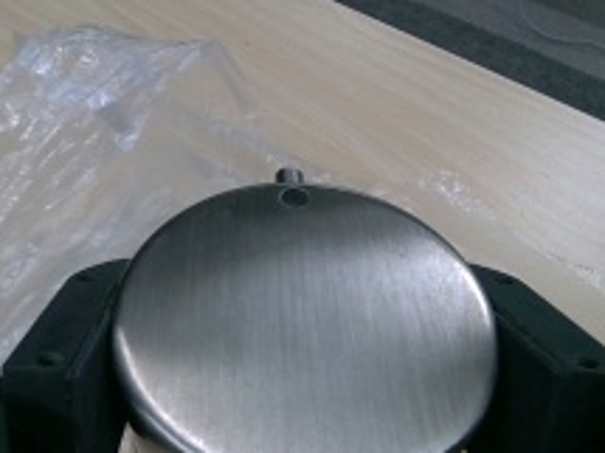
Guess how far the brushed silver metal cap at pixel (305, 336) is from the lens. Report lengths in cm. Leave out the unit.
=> 7.3
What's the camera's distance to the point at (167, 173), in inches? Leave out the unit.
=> 10.6
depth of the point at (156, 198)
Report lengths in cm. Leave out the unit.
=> 27.0
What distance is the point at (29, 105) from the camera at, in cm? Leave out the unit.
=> 17.2
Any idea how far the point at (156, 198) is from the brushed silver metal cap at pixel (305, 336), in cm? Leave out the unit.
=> 20.9
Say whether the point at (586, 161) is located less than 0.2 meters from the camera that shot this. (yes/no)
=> No
